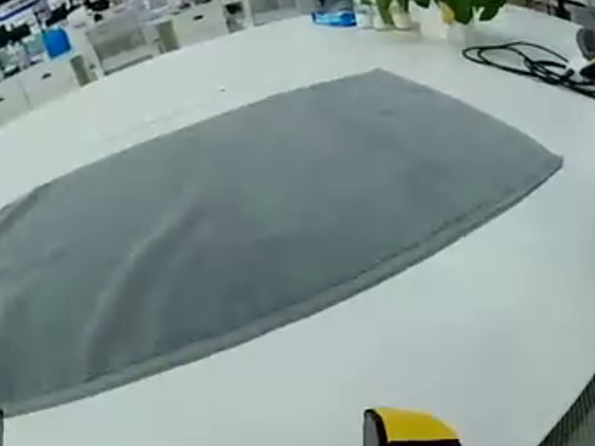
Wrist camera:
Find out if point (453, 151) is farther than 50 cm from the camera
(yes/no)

No

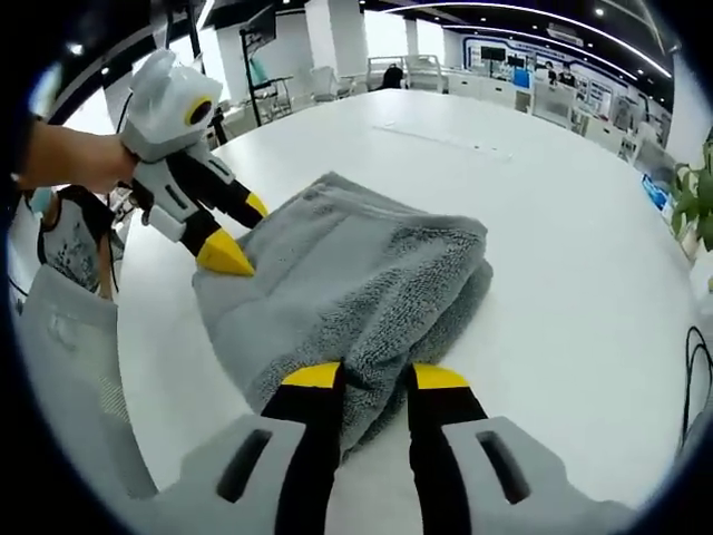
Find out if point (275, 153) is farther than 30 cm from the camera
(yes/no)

Yes

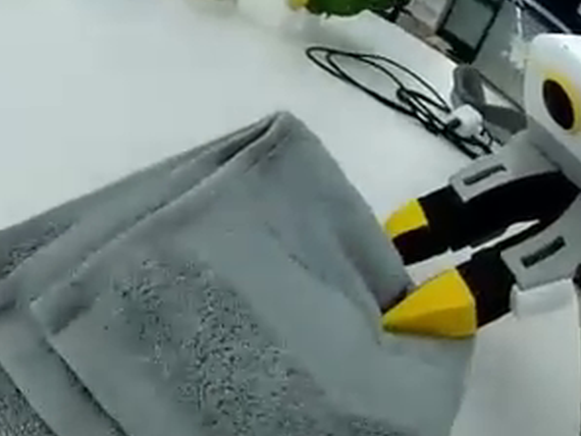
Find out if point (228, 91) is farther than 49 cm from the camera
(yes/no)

No

